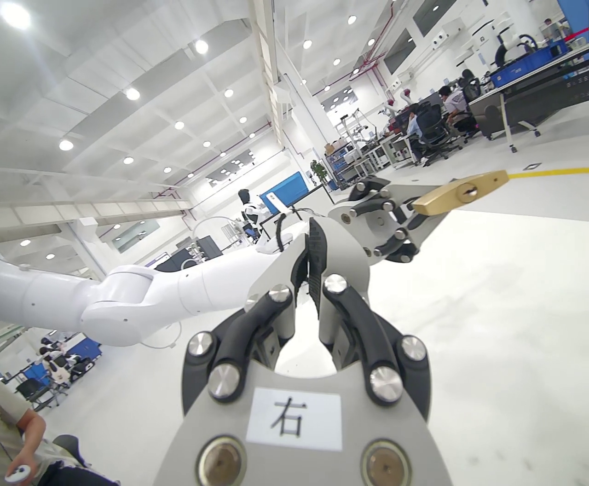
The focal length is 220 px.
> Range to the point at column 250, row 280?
Roughly 35.9 cm.
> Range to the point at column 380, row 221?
Roughly 20.8 cm.
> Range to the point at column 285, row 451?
Roughly 4.6 cm.
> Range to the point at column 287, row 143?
Roughly 629.9 cm.
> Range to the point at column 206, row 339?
Roughly 7.5 cm.
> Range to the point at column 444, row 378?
Roughly 22.9 cm.
